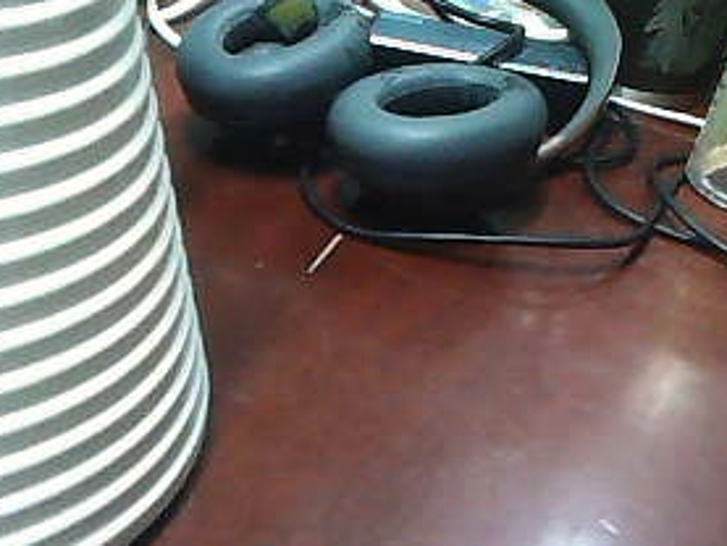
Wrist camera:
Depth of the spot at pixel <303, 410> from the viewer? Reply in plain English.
The camera is separated from the spot at pixel <303, 410> by 36.5 centimetres.
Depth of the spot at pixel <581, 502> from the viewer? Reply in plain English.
The camera is separated from the spot at pixel <581, 502> by 34.7 centimetres.
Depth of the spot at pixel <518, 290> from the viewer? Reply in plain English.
The camera is separated from the spot at pixel <518, 290> by 43.8 centimetres.
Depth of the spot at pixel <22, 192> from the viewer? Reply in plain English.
The camera is separated from the spot at pixel <22, 192> by 25.6 centimetres.
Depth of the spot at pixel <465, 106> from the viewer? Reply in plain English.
The camera is separated from the spot at pixel <465, 106> by 47.4 centimetres.
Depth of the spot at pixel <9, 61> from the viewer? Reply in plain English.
The camera is separated from the spot at pixel <9, 61> by 24.4 centimetres.
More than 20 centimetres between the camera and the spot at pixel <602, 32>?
yes
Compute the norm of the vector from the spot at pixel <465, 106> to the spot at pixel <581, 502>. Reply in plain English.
In the real scene, the spot at pixel <465, 106> and the spot at pixel <581, 502> are separated by 18.5 centimetres, point to point.
